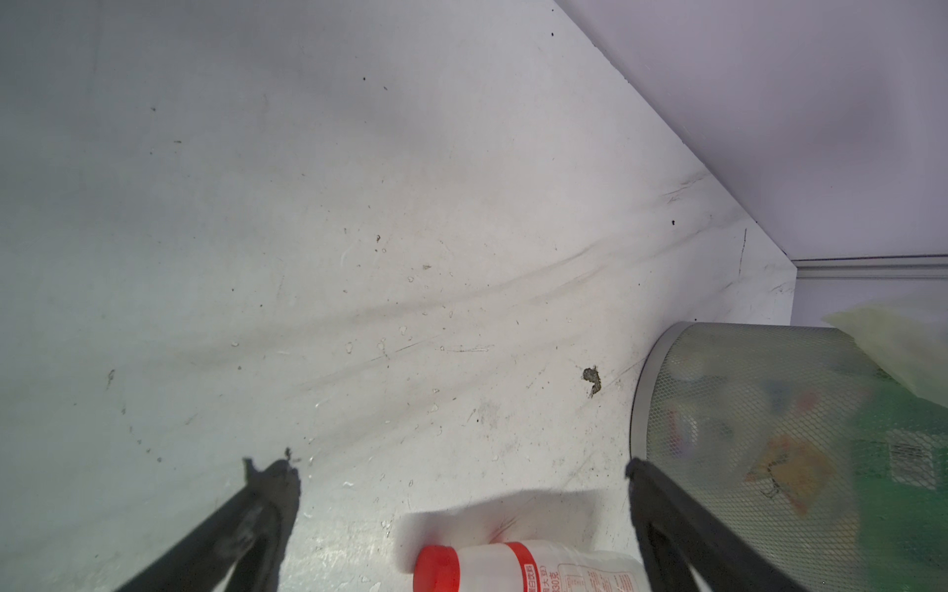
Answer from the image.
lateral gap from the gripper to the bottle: right: 4 centimeters
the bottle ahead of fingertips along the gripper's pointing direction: 6 centimeters
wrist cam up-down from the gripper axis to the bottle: down: 16 centimeters
